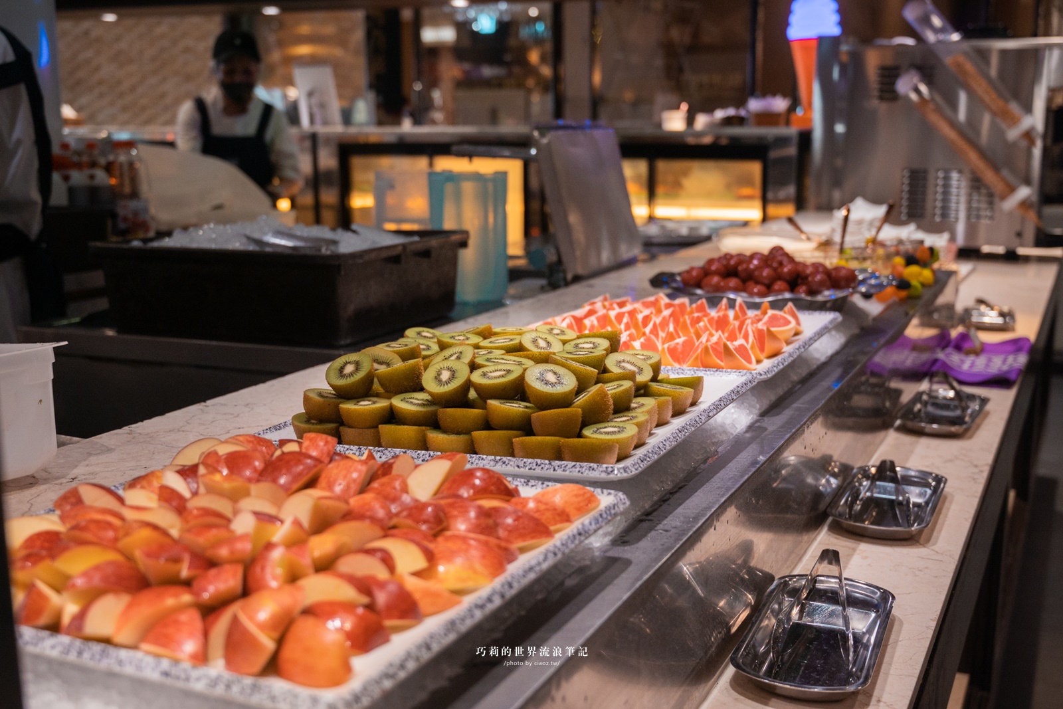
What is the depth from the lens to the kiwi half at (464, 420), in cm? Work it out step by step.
Edge pixels: (438, 420), (486, 420)
Physical size parallel to the image plane ≈ 5.7 cm
Apparent size = 486 - 438 = 48 px
Focal length ≈ 1010 px
Depth = focal length * physical size / apparent size = 1010 * 5.7 / 48 = 119.9 cm
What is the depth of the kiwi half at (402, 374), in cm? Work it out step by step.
Edge pixels: (376, 379), (424, 367)
Physical size parallel to the image plane ≈ 6.1 cm
Apparent size = sqrt((424 - 376)^2 + (379 - 367)^2) = 49 px
Depth = focal length * physical size / apparent size = 1010 * 6.1 / 49 = 125.7 cm
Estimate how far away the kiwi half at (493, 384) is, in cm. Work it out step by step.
Edge pixels: (470, 382), (523, 380)
Physical size parallel to the image plane ≈ 6.3 cm
Apparent size = sqrt((523 - 470)^2 + (382 - 380)^2) = 53 px
Depth = focal length * physical size / apparent size = 1010 * 6.3 / 53 = 120.1 cm
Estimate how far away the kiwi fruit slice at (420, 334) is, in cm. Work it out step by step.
Edge pixels: (404, 330), (437, 336)
Physical size parallel to the image plane ≈ 5.0 cm
Apparent size = sqrt((437 - 404)^2 + (336 - 330)^2) = 34 px
Depth = focal length * physical size / apparent size = 1010 * 5.0 / 34 = 148.5 cm
